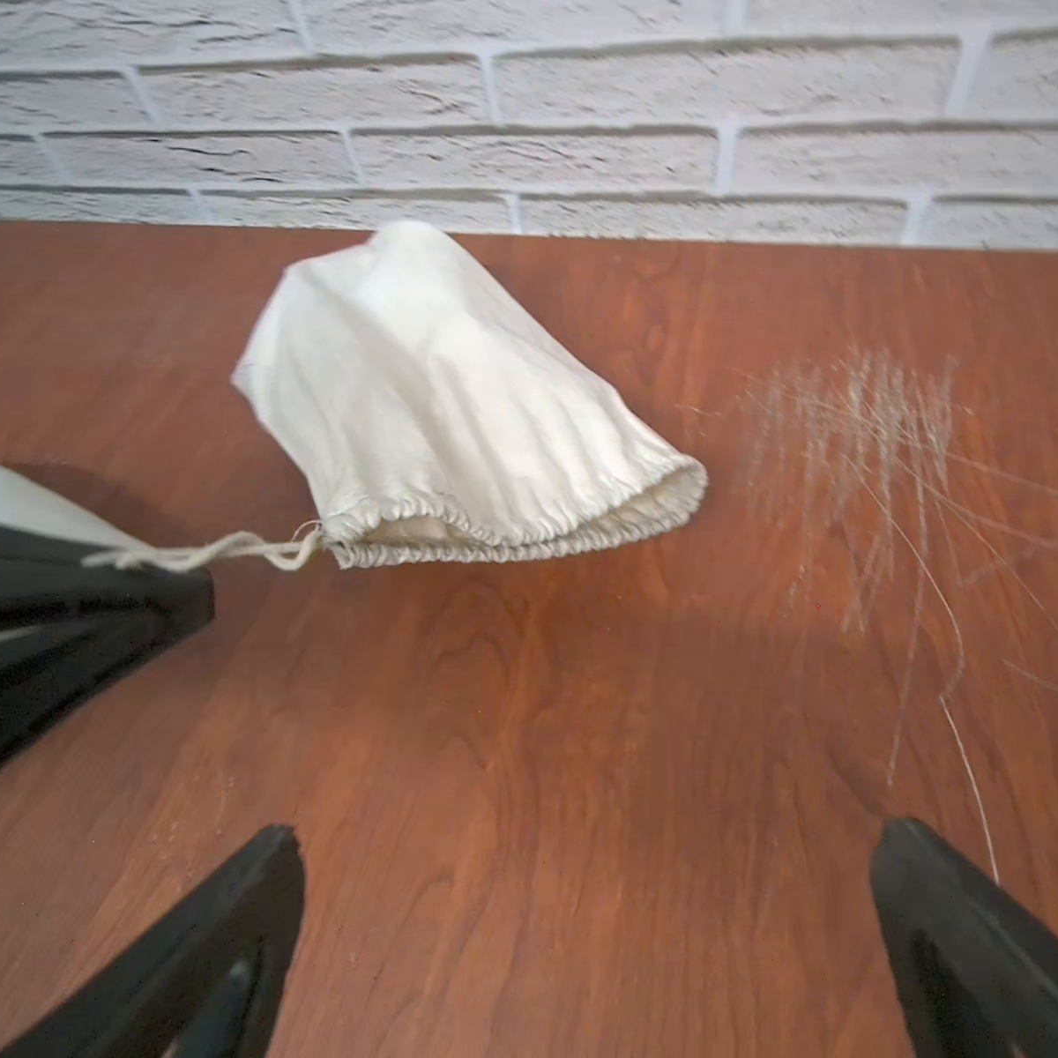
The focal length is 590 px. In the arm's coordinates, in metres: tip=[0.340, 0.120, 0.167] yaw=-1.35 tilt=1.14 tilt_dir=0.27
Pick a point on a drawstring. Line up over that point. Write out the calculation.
Drawstring: pixel (179, 560)
Going straight down, the gripper lands at: (643, 952)
Offset right in the picture ≈ -0.129 m
Offset up in the picture ≈ 0.081 m
Picture right, in the arm's axes = (cos(yaw), sin(yaw)) = (cos(-1.35), sin(-1.35)) = (0.219, -0.976)
Picture up, in the arm's axes = (-sin(yaw), cos(yaw)) = (0.976, 0.219)
Move = offset right * picture right + offset up * picture up = -0.129 * (0.219, -0.976) + 0.081 * (0.976, 0.219) = (0.051, 0.144) m
Target = tip + move = (0.340, 0.120) + (0.051, 0.144) = (0.391, 0.264) m
Distance to move = sqrt(0.051^2 + 0.144^2) = 0.153 m
Already lined up (within 0.02 m)? 0.153 >= 0.02, so no
